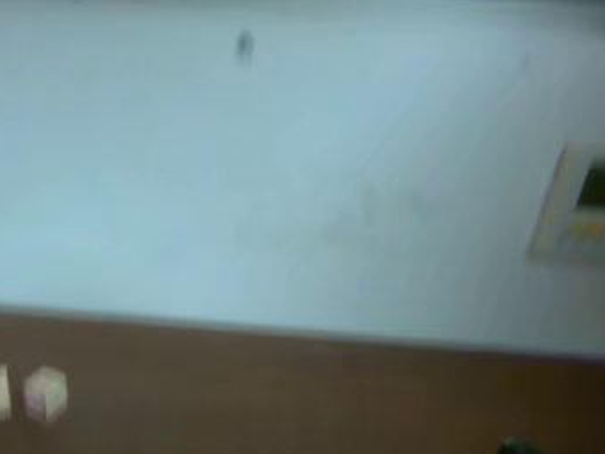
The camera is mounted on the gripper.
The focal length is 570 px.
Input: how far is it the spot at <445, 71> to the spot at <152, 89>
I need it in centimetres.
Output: 29.5 centimetres
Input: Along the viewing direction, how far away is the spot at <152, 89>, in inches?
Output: 23.2 inches
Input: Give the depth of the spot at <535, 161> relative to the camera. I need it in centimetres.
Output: 64.8 centimetres
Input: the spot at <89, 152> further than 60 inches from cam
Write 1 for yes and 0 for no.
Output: 0
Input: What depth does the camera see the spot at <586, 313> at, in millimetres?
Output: 734 millimetres
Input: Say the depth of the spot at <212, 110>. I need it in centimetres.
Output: 60.3 centimetres
